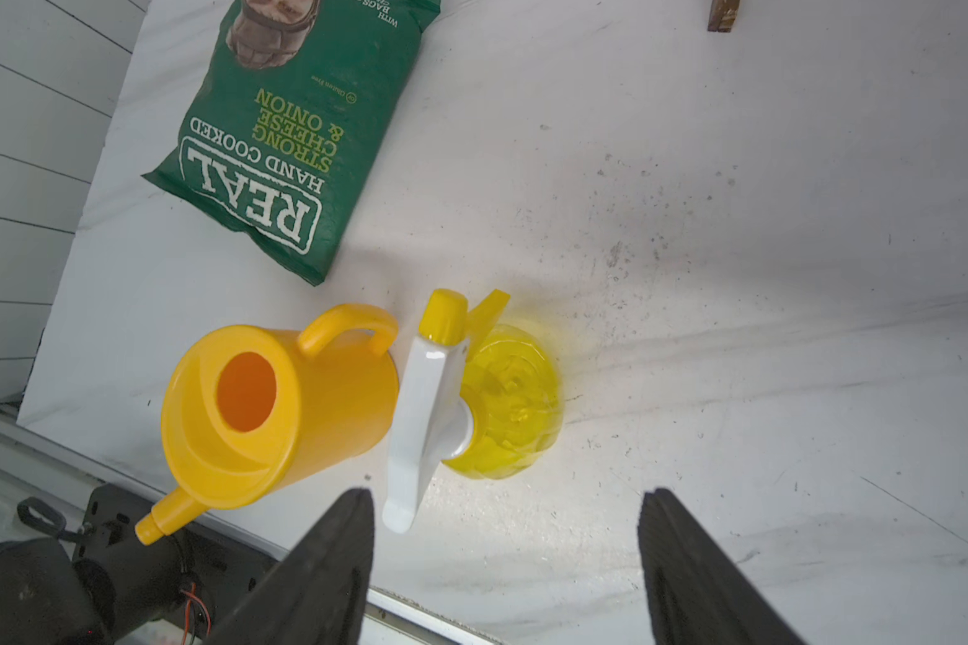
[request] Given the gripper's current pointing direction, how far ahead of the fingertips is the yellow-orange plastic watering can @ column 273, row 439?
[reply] 10.4 centimeters
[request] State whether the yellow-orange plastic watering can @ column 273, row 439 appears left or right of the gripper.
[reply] left
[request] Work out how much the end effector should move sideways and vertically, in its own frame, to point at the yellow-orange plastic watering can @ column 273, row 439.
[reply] 13.0 centimeters to the left, 9.1 centimeters down
